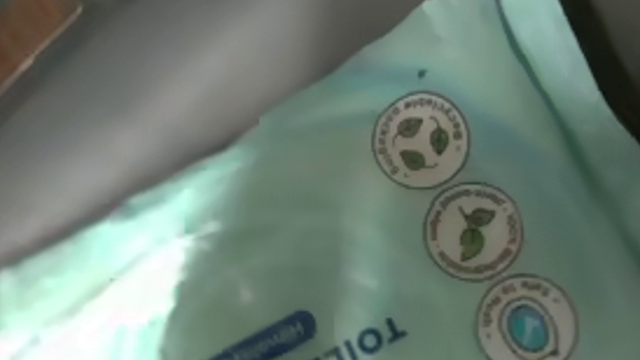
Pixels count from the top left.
how far away is point x=43, y=309 from point x=10, y=347
(in metres) Number only. 0.008
Looking at this photo, what's the depth of point x=171, y=143? (in metres) Number only. 0.136
Give me the range from the camera to point x=43, y=309. (in metres) Number only. 0.129
